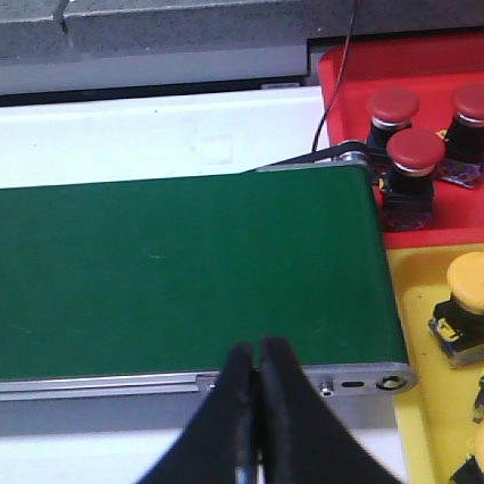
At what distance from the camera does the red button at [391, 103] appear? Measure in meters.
roughly 0.411 m
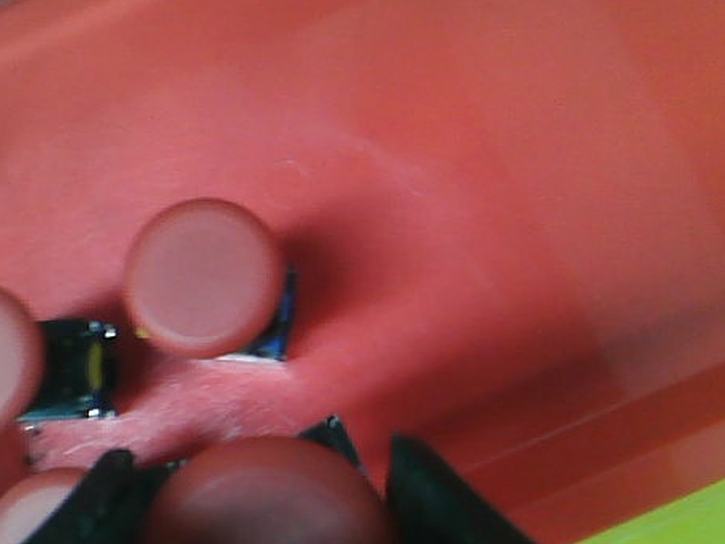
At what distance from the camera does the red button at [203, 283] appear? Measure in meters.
roughly 0.182 m
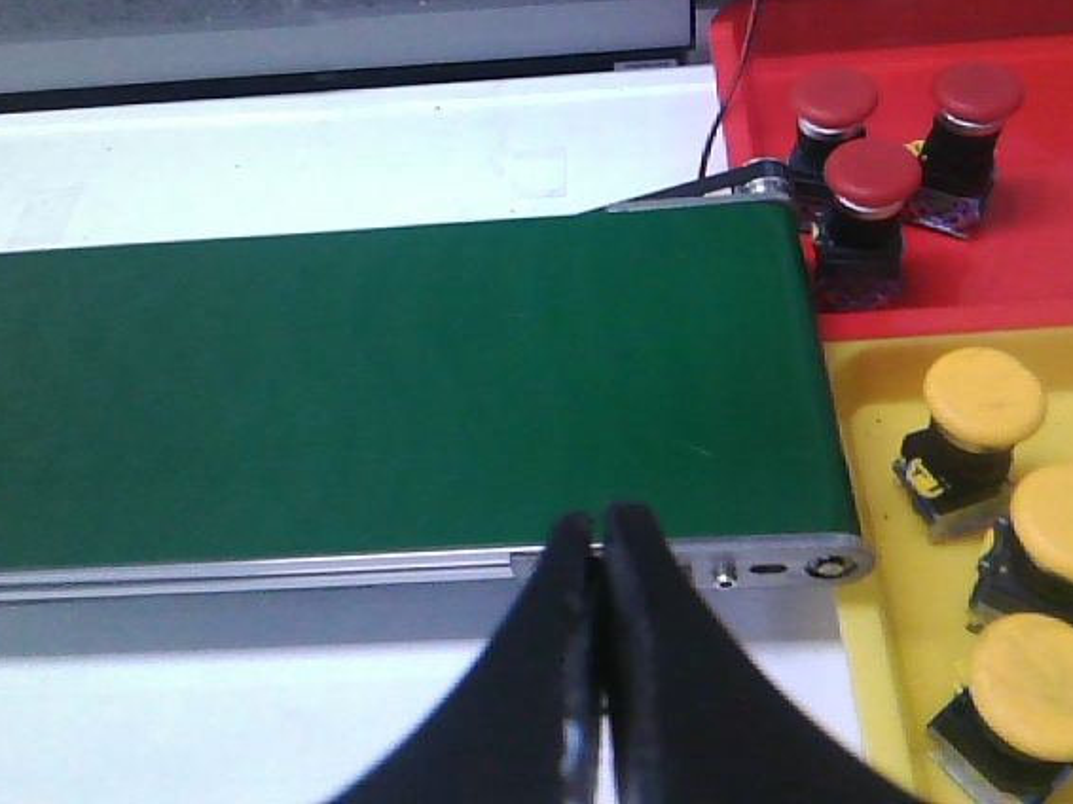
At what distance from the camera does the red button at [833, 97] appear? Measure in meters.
roughly 0.408 m
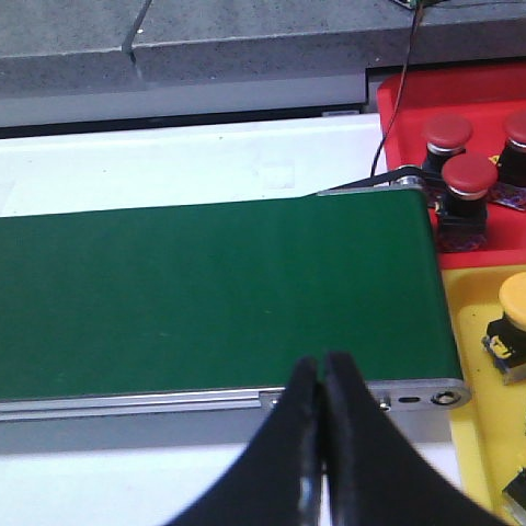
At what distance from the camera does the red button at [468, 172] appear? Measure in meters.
roughly 0.378 m
